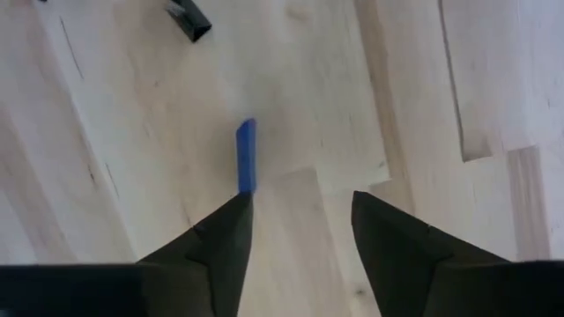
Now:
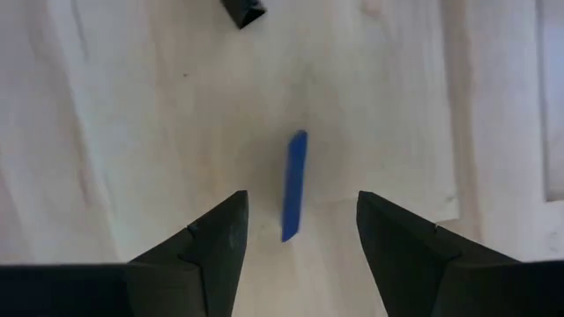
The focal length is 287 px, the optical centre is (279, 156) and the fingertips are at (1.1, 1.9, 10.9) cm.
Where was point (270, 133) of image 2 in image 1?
[226, 122]
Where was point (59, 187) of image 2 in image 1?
[74, 178]
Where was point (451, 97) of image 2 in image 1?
[372, 78]
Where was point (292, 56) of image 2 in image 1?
[237, 60]
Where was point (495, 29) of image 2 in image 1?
[404, 20]
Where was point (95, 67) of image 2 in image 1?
[89, 84]
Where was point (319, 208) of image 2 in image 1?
[273, 181]
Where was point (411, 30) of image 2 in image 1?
[333, 27]
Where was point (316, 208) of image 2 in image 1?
[271, 182]
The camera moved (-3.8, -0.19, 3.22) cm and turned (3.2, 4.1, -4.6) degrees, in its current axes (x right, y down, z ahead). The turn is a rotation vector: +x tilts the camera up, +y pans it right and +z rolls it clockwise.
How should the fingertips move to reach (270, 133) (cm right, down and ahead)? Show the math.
In image 1: (226, 122)
Lens distortion: small
Without the rotation = (226, 122) rotated by (-3.2, -4.1, 4.6) degrees = (207, 133)
Shift in x = 207 - 270 = -63 px
Pixels from centre = 207 - 279 = -72 px
Depth = (focal length * move right - pixels from centre * move ahead) / shift = (287 * (-3.8) - (-72) * 3.22) / (-63) = (-1090.6 - (-231.84)) / (-63) = -858.76 / (-63) = 13.6 cm
Right of the camera = (x - centre x) * depth / focal length = (270 - 279) * 13.6 / 287 = -0.4 cm
Down from the camera = (y - centre y) * depth / focal length = (133 - 156) * 13.6 / 287 = -1.1 cm
From the fingertips = (right, down, depth) - fingertips = (-0.4, -1.1, 13.6) - (1.1, 1.9, 10.9) = (-1.5, -3.0, 2.7) cm
Would the fingertips close on that exact spot? no
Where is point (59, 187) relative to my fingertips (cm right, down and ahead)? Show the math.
In image 1: (74, 178)
Lens distortion: small
Without the rotation = (74, 178) rotated by (-3.2, -4.1, 4.6) degrees = (38, 177)
Shift in x = 38 - 59 = -21 px
Pixels from centre = 38 - 279 = -241 px
Depth = (focal length * move right - pixels from centre * move ahead) / shift = (287 * (-3.8) - (-241) * 3.22) / (-21) = (-1090.6 - (-776.02)) / (-21) = -314.58 / (-21) = 15.0 cm
Right of the camera ≈ -11.7 cm
Down from the camera ≈ 1.6 cm
From the fingertips = (right, down, depth) - fingertips = (-11.7, 1.6, 15.0) - (1.1, 1.9, 10.9) = (-12.8, -0.3, 4.1) cm
Would the fingertips close on that exact spot? no
